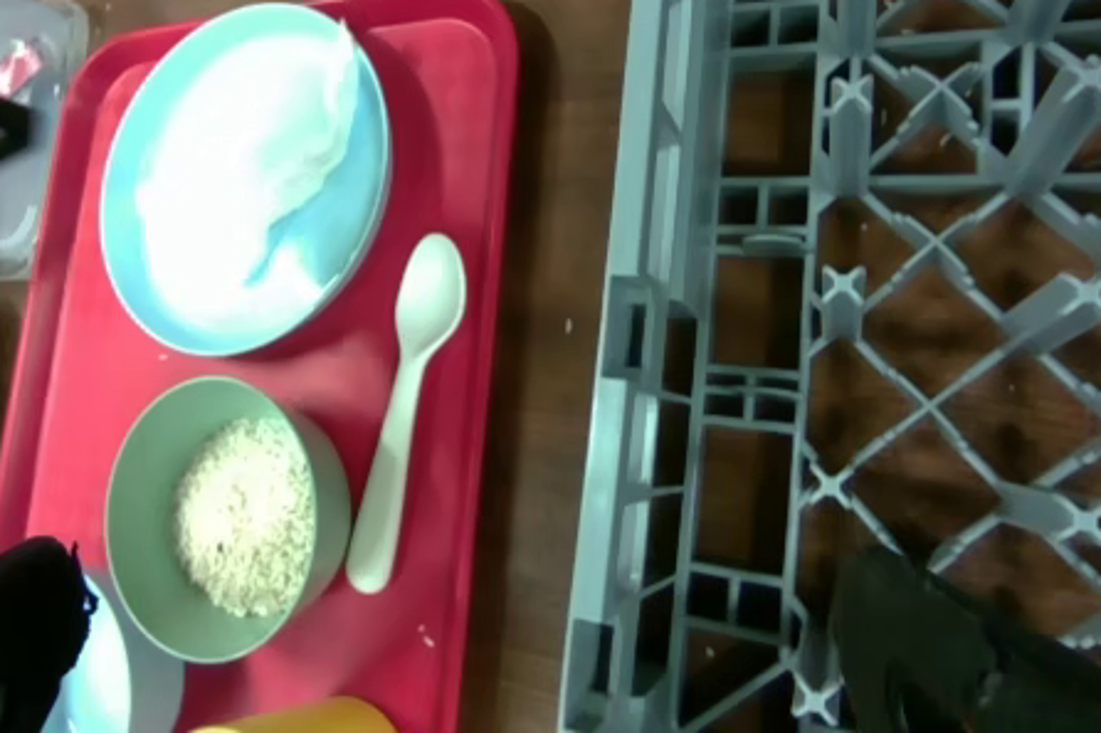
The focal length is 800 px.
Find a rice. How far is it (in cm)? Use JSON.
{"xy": [245, 494], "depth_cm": 37.5}
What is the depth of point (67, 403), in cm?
46.2
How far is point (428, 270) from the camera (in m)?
0.360
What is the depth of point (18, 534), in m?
0.457
